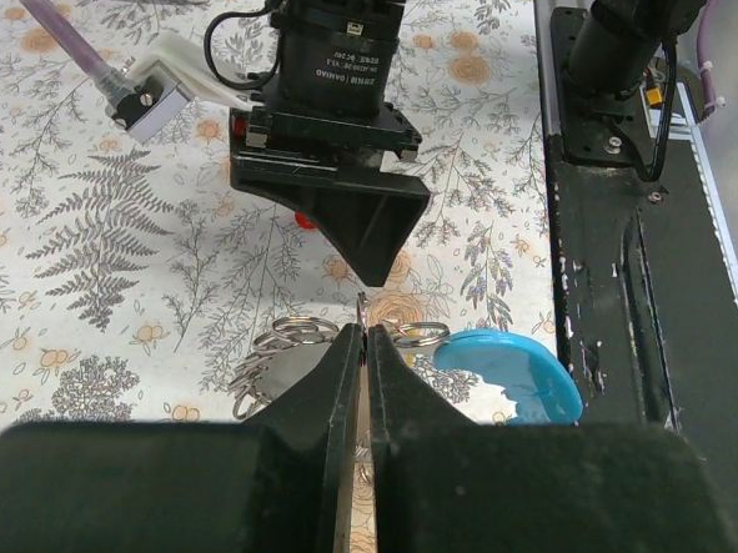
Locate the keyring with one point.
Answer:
(515,378)

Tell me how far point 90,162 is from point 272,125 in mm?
243

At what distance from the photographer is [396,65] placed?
0.443 meters

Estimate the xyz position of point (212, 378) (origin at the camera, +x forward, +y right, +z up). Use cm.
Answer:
(30.2, -9.7, -6.3)

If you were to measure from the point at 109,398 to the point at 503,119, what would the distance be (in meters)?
0.363

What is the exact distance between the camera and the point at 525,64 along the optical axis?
44.7cm

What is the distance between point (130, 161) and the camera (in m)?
0.385

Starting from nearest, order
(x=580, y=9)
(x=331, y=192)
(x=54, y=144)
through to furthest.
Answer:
(x=331, y=192) < (x=54, y=144) < (x=580, y=9)

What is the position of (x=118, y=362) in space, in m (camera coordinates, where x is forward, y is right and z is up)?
(0.306, -0.158, -0.054)

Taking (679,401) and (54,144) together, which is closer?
(679,401)

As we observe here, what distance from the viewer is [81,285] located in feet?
1.088

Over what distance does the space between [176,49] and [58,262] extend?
0.200 m

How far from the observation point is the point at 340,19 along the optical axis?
0.675ft

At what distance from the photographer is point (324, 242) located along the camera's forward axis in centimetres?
35.0

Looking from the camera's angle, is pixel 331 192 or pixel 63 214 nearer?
pixel 331 192

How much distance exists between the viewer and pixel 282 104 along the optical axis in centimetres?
22.4

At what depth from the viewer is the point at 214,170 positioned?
0.381 meters

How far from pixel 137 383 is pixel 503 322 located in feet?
0.775
